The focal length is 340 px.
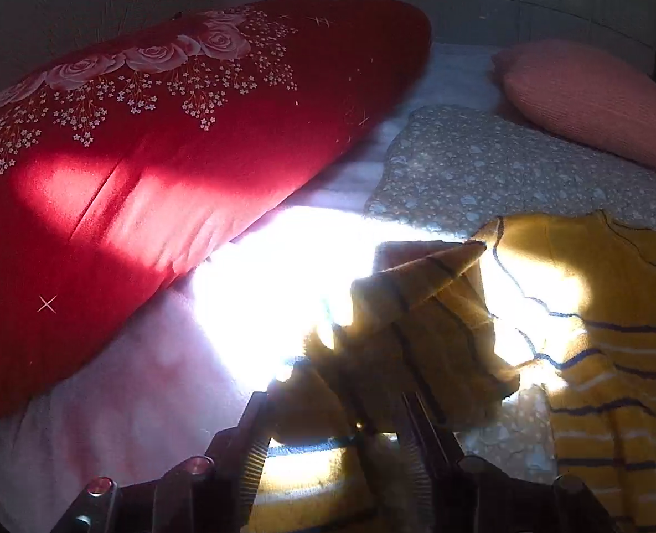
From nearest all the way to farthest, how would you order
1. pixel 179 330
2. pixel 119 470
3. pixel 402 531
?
1. pixel 402 531
2. pixel 119 470
3. pixel 179 330

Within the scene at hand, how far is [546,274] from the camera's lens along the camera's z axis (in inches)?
9.17

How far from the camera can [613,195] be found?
315mm

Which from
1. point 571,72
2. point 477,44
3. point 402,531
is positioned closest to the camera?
point 402,531

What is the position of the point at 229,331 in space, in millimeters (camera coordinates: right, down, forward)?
(-74, 47, 245)

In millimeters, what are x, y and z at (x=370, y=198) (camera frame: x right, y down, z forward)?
(42, -67, 332)

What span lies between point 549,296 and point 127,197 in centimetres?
31.2

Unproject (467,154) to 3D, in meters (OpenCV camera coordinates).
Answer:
(0.166, -0.141, 0.375)

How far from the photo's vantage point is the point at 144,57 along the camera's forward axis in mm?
193

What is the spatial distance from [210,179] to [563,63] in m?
0.495

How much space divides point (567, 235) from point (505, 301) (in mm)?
116

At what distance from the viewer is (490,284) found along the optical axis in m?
0.235

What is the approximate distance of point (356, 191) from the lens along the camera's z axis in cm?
34.3

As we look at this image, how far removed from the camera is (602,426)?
0.144 meters

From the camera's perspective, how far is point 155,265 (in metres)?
0.234

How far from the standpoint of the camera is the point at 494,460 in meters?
0.158

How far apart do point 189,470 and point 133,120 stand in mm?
216

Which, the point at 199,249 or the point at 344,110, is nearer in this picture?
the point at 199,249

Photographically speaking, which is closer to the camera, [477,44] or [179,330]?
[179,330]

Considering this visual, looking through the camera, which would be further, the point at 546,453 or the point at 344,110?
the point at 344,110

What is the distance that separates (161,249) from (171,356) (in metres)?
0.083

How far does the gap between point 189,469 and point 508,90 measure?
1.812 feet

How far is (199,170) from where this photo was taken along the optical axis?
0.234 metres
